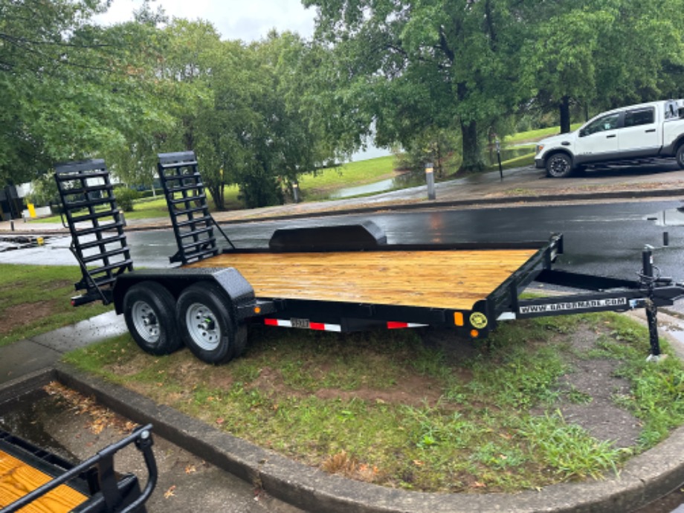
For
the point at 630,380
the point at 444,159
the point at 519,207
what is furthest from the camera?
the point at 444,159

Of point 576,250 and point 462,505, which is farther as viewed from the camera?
point 576,250

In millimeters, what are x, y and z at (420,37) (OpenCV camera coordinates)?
(2399, -6697, 16188)

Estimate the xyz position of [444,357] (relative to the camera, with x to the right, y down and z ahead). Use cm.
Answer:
(89, 88, 460)

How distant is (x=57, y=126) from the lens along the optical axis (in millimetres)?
6676

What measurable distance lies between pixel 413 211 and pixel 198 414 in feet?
41.8

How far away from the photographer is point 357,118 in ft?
64.8

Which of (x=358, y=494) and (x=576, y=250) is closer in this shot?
(x=358, y=494)

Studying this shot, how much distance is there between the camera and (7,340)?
7.06 metres

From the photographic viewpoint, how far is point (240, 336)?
15.6 feet

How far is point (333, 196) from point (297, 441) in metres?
28.4

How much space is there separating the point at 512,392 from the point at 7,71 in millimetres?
7552

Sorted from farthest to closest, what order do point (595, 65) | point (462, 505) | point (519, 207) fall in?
point (595, 65)
point (519, 207)
point (462, 505)

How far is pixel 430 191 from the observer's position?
16953 millimetres

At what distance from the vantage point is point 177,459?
3.89 metres

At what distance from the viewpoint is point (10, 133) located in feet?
25.3

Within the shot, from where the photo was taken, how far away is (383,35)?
68.1 ft

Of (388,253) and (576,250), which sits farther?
(576,250)

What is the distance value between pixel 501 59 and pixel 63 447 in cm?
1749

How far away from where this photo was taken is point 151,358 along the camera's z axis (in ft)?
18.2

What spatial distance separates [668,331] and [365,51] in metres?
18.2

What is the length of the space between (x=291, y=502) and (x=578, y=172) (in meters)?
16.9

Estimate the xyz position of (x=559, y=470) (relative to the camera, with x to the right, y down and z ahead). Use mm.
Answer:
(1241, 1220, 3020)
